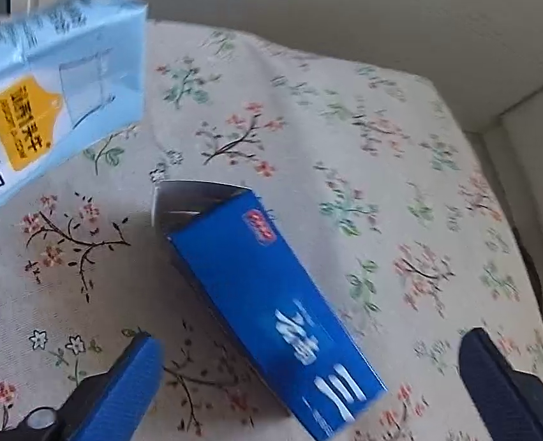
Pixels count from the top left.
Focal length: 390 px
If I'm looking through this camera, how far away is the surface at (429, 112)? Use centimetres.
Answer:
33.4 cm
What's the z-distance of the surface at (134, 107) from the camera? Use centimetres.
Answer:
12.8 cm
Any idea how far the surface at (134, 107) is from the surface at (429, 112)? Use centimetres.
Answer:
28.8 cm
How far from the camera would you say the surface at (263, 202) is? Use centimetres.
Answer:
22.5 cm
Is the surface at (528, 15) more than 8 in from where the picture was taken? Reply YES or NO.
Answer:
YES
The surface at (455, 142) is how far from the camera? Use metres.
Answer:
0.330 m
